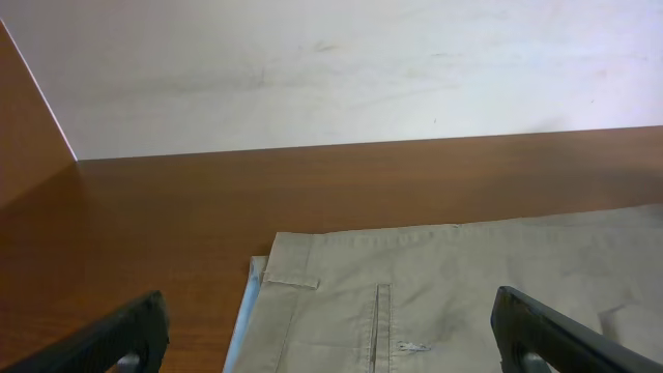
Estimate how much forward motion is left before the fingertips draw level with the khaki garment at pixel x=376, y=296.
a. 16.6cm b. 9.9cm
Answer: a. 16.6cm
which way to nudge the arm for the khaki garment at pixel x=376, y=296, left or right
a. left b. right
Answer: b. right
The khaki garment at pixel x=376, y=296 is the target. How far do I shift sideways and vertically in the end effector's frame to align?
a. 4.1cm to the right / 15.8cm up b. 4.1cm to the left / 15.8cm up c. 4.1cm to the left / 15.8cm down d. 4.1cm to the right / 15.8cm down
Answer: d. 4.1cm to the right / 15.8cm down
